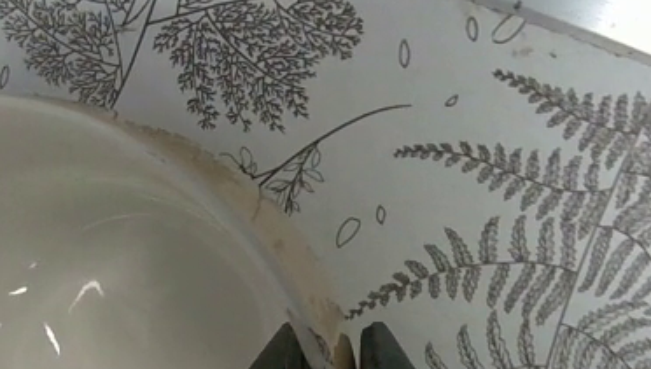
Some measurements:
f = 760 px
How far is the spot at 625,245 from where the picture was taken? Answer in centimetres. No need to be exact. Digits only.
17
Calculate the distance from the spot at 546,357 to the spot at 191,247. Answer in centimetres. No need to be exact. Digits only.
9
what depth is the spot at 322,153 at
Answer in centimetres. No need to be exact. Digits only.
18
